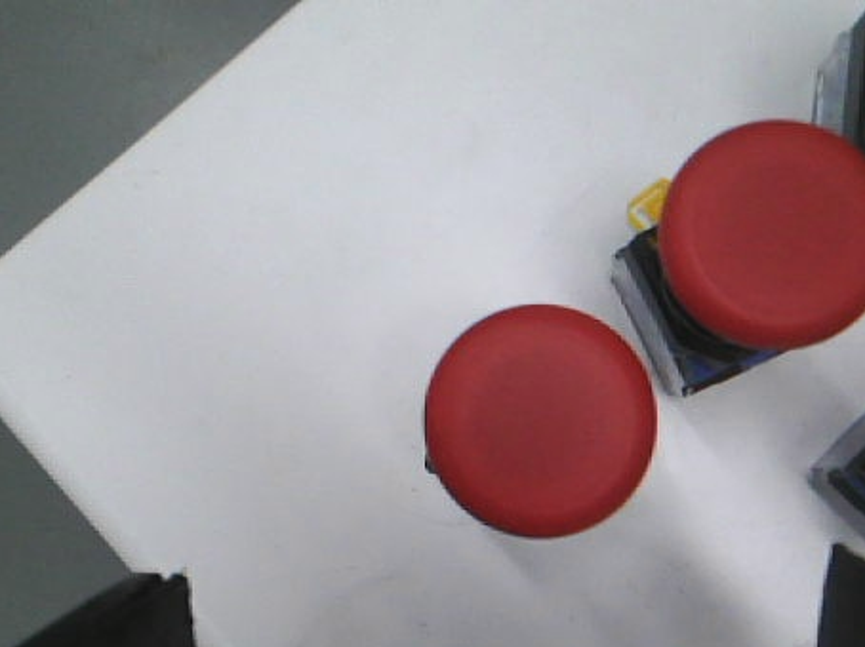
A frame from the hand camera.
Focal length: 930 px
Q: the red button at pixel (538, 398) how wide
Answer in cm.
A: 3.8 centimetres.
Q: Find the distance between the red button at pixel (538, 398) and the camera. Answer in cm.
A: 15.3 centimetres.
